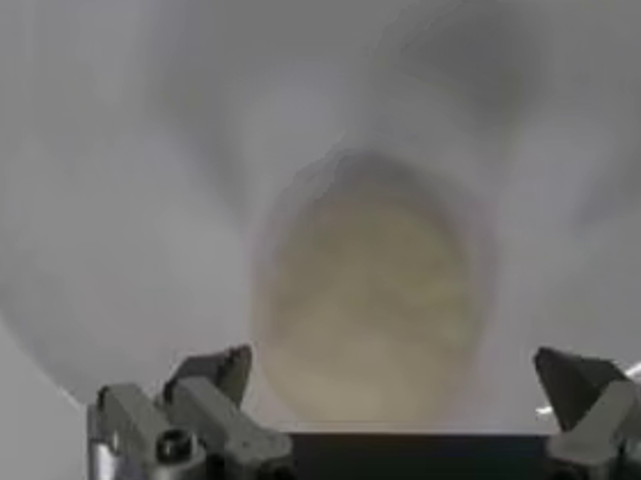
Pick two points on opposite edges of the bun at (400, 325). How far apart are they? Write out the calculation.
Actual span ≈ 8.1 cm
Edge pixels: (276, 266), (468, 358)
Span in pixels = √((468 − 276)² + (358 − 266)²) = 213 px
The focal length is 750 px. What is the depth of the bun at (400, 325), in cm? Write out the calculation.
Depth = focal length × actual span ÷ span in pixels = 750 × 8.1 ÷ 213 = 28.5 cm
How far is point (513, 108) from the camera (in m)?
0.282
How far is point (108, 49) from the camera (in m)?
0.267
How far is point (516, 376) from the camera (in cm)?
29.0
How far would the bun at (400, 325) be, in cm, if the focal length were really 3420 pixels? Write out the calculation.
Depth = focal length × actual span ÷ span in pixels = 3420 × 8.1 ÷ 213 = 130.1 cm
